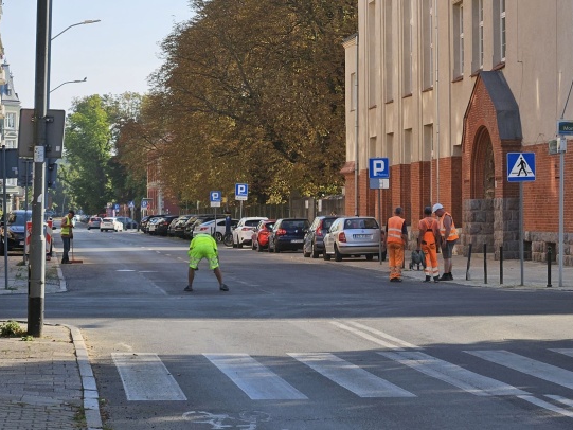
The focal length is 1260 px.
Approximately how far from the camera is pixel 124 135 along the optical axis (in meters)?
78.0

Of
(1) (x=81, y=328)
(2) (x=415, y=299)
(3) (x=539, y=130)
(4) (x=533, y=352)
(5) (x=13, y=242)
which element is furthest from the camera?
(5) (x=13, y=242)

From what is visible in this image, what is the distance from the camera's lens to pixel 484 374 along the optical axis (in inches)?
482

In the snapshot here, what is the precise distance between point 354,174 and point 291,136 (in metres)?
5.10

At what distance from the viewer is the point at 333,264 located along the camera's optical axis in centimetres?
3941

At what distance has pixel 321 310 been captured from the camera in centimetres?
2027

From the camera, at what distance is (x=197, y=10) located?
67174mm

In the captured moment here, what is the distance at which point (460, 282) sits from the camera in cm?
2836

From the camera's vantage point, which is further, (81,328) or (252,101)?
(252,101)

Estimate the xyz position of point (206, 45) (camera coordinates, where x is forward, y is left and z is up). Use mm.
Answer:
(65176, 4156, 8778)

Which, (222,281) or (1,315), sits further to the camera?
(222,281)

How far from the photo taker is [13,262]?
132 feet

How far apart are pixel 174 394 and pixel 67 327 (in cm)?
587

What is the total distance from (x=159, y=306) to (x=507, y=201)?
18589mm

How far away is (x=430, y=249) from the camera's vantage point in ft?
94.3

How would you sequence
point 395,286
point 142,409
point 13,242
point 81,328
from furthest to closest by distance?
point 13,242 > point 395,286 > point 81,328 > point 142,409

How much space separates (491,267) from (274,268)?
6.27 m

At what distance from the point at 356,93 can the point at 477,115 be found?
16.2 m

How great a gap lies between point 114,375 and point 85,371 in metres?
0.32

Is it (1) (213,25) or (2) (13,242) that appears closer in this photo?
(2) (13,242)

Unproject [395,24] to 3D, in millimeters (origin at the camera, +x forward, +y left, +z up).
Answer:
(52076, -4499, 7840)

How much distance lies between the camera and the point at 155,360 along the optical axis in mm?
13418

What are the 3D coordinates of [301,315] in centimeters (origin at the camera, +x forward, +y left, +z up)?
(1942, -23, -154)
